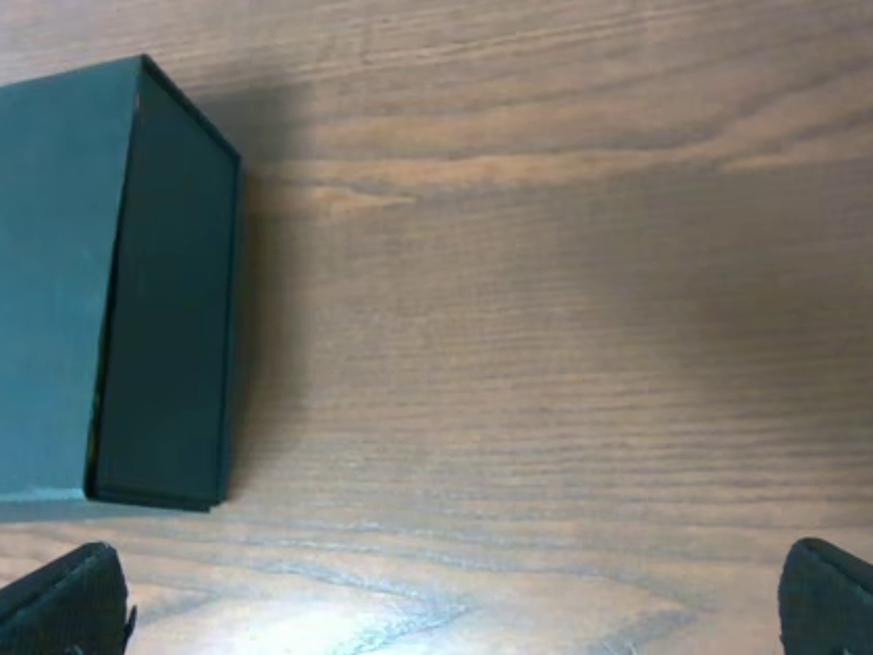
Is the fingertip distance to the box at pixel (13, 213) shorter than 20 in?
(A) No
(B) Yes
(B) Yes
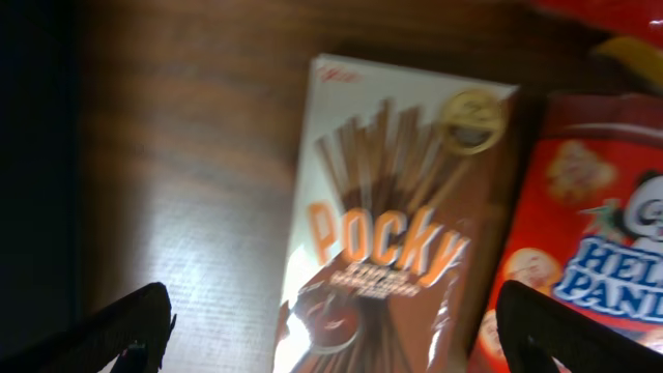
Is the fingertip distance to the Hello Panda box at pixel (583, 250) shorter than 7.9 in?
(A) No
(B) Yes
(B) Yes
